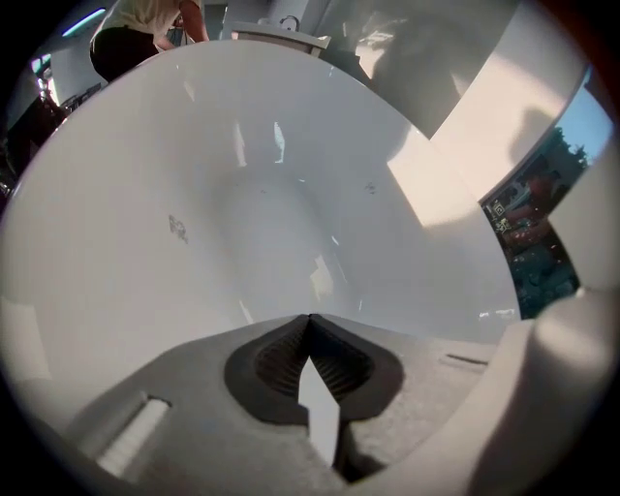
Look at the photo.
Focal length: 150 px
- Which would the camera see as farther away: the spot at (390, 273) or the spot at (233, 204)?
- The spot at (233, 204).
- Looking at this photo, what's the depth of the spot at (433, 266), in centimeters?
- About 29.5 centimetres.
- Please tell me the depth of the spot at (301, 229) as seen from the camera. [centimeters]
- About 53.5 centimetres.
